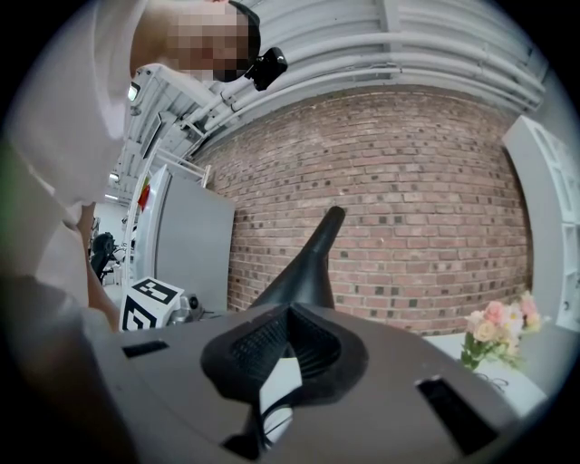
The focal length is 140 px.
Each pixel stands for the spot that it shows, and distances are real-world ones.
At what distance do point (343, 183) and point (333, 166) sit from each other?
0.452 ft

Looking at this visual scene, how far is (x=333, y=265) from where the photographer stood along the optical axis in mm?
685

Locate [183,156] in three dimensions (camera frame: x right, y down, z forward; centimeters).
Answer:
(-166.6, -120.2, 168.0)

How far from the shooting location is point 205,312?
0.180 m

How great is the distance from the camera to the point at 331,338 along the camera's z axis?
2.41 inches

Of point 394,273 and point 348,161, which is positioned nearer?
point 394,273

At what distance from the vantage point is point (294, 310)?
95mm

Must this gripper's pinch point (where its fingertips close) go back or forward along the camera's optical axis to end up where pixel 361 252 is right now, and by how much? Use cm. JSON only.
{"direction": "forward", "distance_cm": 52.9}

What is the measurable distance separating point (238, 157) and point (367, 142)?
1121 mm

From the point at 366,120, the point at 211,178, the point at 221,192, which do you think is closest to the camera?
the point at 366,120

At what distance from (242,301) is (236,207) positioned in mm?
733

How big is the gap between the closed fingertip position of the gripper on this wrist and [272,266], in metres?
0.763

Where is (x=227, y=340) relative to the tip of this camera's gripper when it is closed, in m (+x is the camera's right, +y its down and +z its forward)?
(-0.023, -0.001, -0.054)

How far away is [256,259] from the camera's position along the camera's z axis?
0.906 m

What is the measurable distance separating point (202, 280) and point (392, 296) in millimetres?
1045

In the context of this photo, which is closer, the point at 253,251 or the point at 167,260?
the point at 167,260

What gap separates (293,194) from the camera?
0.860 metres

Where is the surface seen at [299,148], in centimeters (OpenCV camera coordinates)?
(7.3, -61.1, 90.2)

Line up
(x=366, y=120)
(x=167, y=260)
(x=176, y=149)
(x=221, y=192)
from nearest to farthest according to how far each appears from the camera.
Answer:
(x=167, y=260) → (x=366, y=120) → (x=221, y=192) → (x=176, y=149)

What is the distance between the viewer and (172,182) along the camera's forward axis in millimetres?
563

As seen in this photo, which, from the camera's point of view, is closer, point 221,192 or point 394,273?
point 394,273

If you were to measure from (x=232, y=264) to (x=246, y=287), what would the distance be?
0.712ft

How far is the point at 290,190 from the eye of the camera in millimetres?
874

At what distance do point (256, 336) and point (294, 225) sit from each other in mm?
764

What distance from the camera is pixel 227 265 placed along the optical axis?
0.921 metres

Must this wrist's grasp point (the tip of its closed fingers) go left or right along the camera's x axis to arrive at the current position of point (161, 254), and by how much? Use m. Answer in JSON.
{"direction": "left", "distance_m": 0.615}

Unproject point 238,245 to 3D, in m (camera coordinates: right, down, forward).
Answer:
(-0.383, 0.095, 1.002)
